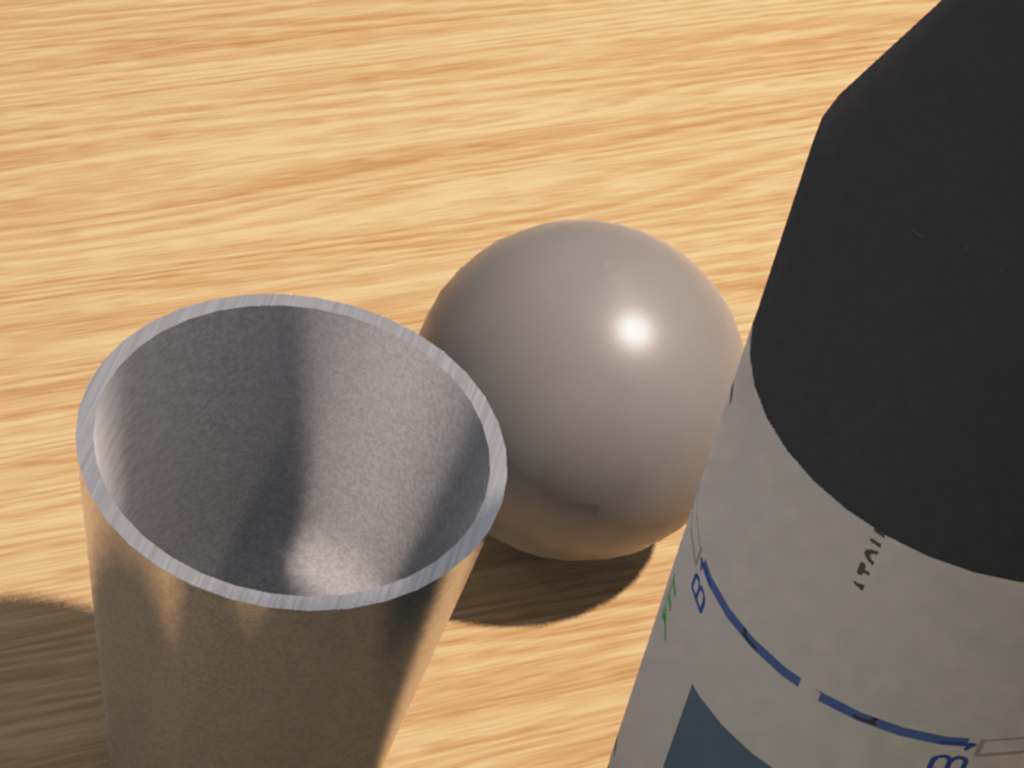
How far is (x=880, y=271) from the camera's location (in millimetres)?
350

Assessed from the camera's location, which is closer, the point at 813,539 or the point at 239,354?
the point at 813,539

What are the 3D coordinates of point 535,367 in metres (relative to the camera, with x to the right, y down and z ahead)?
(0.005, -0.003, 0.510)

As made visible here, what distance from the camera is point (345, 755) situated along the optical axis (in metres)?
0.467

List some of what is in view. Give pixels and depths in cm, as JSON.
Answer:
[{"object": "cup", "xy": [277, 503], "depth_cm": 49.9}]

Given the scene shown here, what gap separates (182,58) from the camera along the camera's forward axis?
656 millimetres

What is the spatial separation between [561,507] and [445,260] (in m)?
0.118

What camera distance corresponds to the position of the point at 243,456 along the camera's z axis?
0.490 metres

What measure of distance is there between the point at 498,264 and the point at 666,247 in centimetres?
3.6

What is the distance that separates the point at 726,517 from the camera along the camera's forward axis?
0.400 meters

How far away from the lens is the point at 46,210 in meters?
0.608

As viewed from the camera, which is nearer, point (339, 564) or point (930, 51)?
point (930, 51)

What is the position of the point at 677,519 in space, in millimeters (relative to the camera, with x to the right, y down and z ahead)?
(34, 28, 531)

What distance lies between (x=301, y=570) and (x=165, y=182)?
14.8 cm

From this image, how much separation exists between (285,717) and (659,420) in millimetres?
107

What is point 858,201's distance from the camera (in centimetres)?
35.4

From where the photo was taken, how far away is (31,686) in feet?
1.677
